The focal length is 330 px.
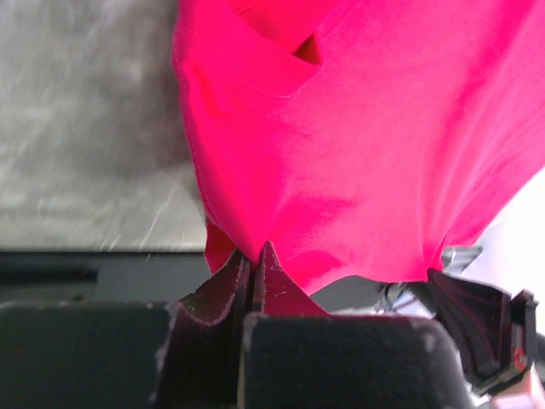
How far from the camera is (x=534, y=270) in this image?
26.59 inches

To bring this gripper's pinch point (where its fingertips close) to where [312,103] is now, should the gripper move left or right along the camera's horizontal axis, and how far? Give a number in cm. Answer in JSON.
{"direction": "right", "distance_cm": 3.0}

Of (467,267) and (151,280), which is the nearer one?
(151,280)

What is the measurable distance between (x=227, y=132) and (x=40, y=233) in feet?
0.347

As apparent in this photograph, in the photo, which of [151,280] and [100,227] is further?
[151,280]

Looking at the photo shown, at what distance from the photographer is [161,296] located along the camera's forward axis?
0.805 ft

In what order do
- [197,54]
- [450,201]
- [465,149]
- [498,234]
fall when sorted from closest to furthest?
1. [197,54]
2. [465,149]
3. [450,201]
4. [498,234]

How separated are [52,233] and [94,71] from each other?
0.287 feet

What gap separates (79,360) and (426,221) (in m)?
0.347

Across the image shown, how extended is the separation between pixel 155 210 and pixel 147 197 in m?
0.012

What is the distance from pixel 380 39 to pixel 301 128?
0.066m

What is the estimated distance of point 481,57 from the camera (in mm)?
239

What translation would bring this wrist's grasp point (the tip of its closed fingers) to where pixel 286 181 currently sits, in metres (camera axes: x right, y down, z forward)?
(0.015, -0.034, 0.062)

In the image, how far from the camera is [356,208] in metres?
0.270

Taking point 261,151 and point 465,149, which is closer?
point 261,151

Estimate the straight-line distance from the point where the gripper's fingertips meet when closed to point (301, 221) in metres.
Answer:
0.087

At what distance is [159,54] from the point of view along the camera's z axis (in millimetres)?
137

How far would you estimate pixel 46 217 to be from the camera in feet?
0.527

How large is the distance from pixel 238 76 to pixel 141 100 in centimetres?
4.5

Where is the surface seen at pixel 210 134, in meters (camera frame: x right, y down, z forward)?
(-0.028, -0.034, 0.157)

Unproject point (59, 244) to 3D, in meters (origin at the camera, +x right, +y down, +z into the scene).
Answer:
(-0.112, 0.020, 0.174)

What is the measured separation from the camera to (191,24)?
13.1 cm

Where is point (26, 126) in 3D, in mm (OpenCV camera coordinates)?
(-97, -32, 130)

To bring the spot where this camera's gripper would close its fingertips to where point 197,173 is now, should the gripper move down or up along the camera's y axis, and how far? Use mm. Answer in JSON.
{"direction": "up", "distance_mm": 34}

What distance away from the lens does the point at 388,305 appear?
56.0cm

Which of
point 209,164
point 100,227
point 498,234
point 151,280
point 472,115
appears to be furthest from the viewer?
point 498,234

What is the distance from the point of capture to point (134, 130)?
0.154 m
